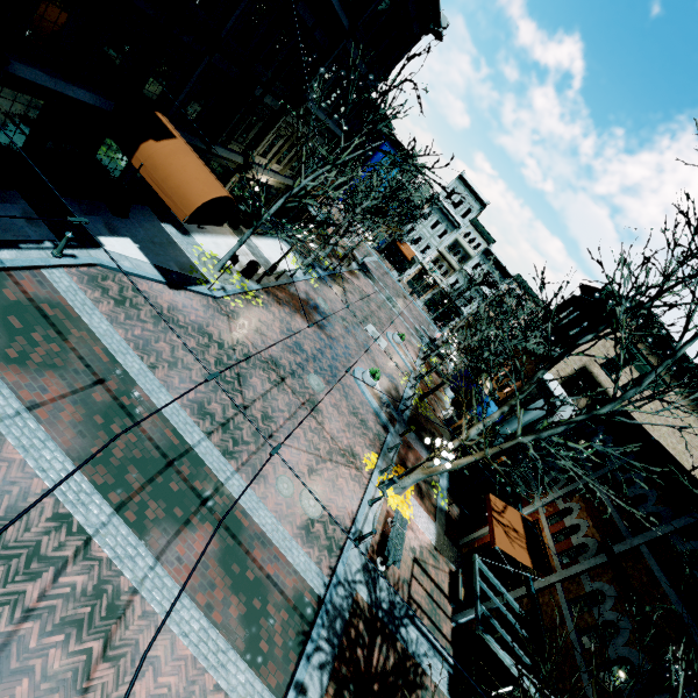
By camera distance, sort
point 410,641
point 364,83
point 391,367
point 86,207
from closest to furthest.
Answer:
point 410,641 → point 86,207 → point 364,83 → point 391,367

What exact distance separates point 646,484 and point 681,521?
291cm

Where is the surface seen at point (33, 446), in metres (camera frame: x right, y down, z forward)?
(-6.31, 1.94, 7.57)

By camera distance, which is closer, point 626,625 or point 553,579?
point 626,625

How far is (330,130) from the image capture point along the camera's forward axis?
19.6 meters

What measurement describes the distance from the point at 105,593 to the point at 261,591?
352 centimetres

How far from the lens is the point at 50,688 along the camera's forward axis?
5.81 m

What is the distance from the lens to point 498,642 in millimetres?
12077

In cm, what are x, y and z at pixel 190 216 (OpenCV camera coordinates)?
(-464, -386, 1090)

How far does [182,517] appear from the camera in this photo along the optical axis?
889cm

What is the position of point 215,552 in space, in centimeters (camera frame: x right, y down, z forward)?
(-317, 483, 897)

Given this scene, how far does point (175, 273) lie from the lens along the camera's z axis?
1420 cm

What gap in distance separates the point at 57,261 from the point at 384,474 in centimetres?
1393

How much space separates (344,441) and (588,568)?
366 inches

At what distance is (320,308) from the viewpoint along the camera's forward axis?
23.2m

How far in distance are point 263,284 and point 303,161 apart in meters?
6.89

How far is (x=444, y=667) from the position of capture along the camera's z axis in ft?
39.4

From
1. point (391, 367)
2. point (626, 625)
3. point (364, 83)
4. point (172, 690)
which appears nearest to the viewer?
point (172, 690)

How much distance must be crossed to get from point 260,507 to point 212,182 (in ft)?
31.7

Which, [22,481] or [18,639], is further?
[22,481]

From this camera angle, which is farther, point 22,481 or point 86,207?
point 86,207

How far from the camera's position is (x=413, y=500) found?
16.9m

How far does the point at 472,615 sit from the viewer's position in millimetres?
13256
